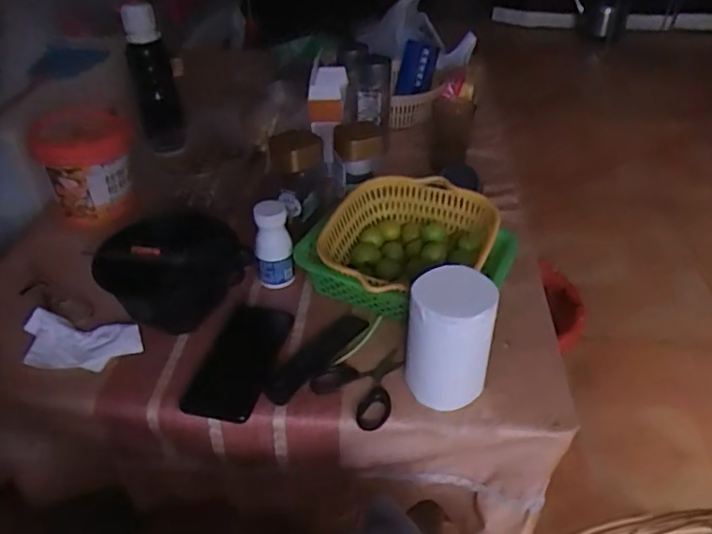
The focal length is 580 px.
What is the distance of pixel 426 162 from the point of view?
3.652ft

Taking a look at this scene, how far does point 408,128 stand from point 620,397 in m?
0.656

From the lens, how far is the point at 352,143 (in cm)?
77.4

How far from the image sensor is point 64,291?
70.9cm

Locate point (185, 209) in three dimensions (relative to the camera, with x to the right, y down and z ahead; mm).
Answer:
(-250, -84, 854)

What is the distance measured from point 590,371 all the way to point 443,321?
28.58 inches

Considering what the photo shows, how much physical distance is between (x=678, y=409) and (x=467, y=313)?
0.831m

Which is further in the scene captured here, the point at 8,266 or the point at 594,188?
the point at 594,188

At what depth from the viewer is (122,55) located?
40.45 inches

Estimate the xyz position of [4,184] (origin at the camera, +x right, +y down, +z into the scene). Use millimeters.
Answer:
(-548, -129, 910)

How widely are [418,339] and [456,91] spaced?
2.529 ft

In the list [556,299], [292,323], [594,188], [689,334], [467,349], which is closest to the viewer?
[467,349]

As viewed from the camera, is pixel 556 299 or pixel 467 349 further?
pixel 556 299

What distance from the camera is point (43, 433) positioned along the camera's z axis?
2.098 feet

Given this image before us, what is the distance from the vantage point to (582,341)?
1.169 metres

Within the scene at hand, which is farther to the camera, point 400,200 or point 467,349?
point 400,200

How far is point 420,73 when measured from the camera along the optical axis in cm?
118.0

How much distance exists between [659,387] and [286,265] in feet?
2.774

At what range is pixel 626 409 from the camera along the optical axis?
3.640 ft

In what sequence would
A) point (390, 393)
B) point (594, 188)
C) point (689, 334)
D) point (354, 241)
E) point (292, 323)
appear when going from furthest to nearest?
point (594, 188) > point (689, 334) > point (354, 241) > point (292, 323) > point (390, 393)

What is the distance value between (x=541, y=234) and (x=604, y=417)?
0.547 m

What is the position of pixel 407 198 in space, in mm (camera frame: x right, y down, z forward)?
(70, -92, 781)

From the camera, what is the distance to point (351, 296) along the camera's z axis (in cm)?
70.5
